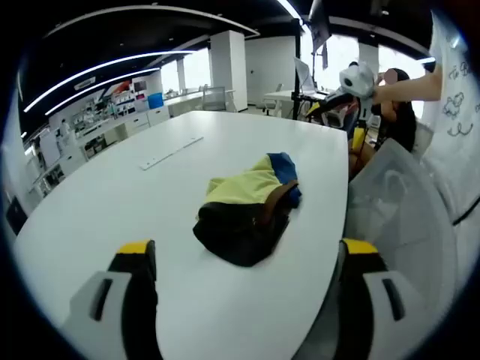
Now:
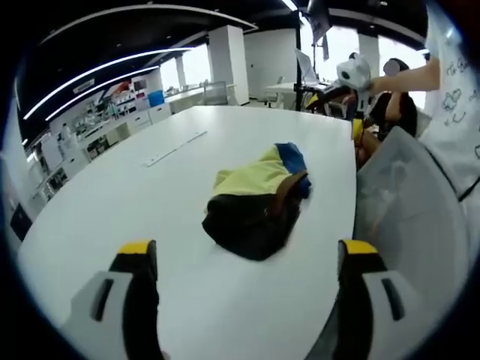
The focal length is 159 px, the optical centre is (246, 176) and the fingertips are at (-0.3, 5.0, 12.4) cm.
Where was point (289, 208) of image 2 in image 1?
[277, 218]
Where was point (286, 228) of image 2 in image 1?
[273, 237]
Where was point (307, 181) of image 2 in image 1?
[297, 191]
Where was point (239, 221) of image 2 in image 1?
[229, 228]
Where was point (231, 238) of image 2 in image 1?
[220, 244]
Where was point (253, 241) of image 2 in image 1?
[241, 249]
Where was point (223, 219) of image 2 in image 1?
[212, 226]
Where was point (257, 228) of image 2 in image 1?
[245, 236]
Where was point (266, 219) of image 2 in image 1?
[254, 228]
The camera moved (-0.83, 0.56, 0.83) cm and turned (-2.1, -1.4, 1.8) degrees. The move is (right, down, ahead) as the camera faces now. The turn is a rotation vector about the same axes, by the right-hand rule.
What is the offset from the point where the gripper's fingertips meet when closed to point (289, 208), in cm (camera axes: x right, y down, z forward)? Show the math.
Same point in image 1: (277, 218)
Lens distortion: small
With the camera's turn undone = (277, 218) rotated by (2.1, 1.4, -1.8) degrees = (282, 211)
Disparity in x = 282 − 289 = -7 px, too small to triangulate
Depth by eye ≈ 25.2 cm
Right of the camera ≈ 7.1 cm
Down from the camera ≈ 5.4 cm
Offset = (right, down, depth) − fingertips = (7.1, 5.4, 25.2) − (-0.3, 5.0, 12.4) = (7.4, 0.4, 12.8) cm
If I closed now, would that point be between the fingertips? no
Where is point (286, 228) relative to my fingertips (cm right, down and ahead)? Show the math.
Same point in image 1: (273, 237)
Lens distortion: small
With the camera's turn undone = (273, 237) rotated by (2.1, 1.4, -1.8) degrees = (278, 230)
Disparity in x = 278 − 286 = -8 px, too small to triangulate
Depth by eye ≈ 23.3 cm
Right of the camera ≈ 6.2 cm
Down from the camera ≈ 8.1 cm
Offset = (right, down, depth) − fingertips = (6.2, 8.1, 23.3) − (-0.3, 5.0, 12.4) = (6.5, 3.1, 10.9) cm
If I closed now, would that point be between the fingertips? no
